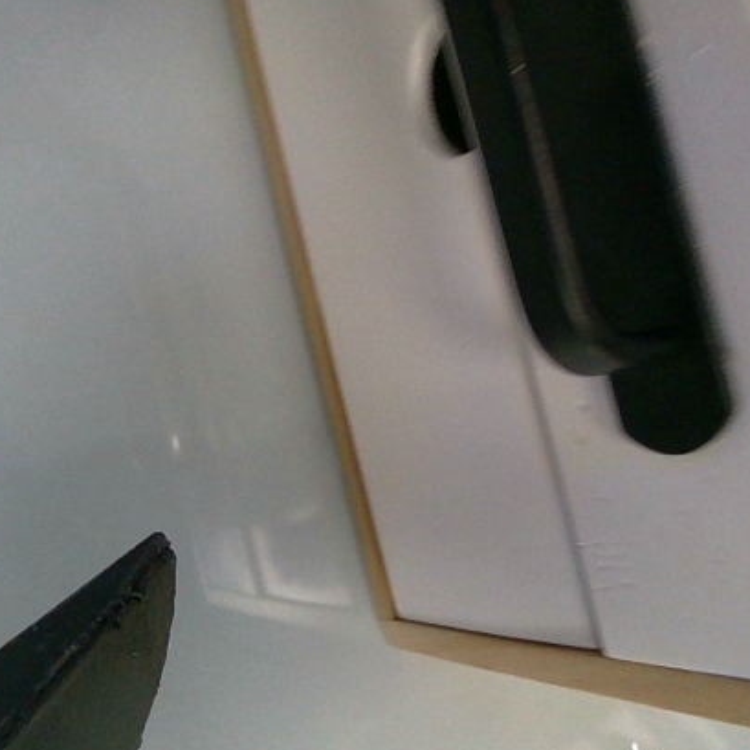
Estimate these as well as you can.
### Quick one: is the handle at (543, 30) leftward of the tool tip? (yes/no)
No.

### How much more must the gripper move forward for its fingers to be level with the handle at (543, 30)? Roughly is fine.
Approximately 8 cm.

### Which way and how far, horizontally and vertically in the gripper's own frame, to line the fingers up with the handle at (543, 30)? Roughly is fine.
2 cm right, then 6 cm up.

